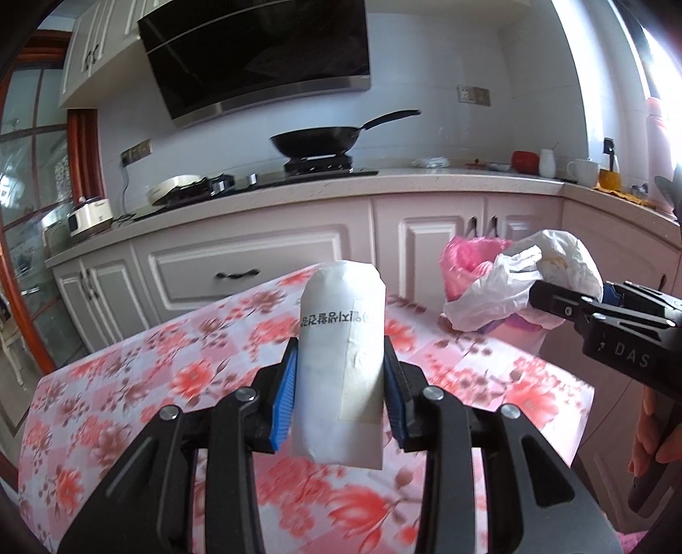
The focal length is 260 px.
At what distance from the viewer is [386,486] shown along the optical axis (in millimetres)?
175

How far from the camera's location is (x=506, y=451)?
48mm

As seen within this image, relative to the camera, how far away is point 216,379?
1.032 ft

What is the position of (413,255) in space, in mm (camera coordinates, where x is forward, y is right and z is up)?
(656, 189, 64)

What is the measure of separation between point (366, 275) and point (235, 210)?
21.77 inches

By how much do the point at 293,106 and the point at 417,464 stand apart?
4.077ft

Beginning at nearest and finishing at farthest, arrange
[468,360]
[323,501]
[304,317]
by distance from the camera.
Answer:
[304,317]
[323,501]
[468,360]

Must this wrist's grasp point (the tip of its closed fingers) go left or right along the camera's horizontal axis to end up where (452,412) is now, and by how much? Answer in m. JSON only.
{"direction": "right", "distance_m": 0.033}

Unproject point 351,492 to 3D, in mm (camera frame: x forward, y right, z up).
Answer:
(174, 10, -184)

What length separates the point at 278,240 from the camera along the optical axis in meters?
0.646

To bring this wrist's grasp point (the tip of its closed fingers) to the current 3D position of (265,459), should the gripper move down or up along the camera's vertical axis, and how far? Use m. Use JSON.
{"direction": "down", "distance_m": 0.142}

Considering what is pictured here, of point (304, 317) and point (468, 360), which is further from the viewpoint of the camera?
point (468, 360)

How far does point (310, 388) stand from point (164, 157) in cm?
146.5

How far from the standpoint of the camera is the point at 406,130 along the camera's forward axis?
1.003 m

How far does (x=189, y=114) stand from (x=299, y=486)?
4.348 feet

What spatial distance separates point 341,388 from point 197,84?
1.243m

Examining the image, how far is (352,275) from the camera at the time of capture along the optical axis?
0.406ft

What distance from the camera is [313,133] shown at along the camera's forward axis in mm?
683

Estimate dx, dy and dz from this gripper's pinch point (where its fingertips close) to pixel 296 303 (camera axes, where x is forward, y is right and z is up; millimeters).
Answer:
(359, -82, -9)

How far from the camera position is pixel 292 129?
3.313ft

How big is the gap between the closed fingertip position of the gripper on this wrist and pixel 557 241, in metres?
0.167

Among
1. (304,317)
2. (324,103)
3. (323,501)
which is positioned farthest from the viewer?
(324,103)

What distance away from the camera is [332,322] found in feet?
0.365

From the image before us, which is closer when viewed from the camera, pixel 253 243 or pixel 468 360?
pixel 468 360

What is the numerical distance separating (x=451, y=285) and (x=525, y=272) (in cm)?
26.4

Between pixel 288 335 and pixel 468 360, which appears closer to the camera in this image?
pixel 468 360

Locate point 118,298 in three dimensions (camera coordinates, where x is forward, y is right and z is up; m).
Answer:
(0.740, -0.845, -0.069)
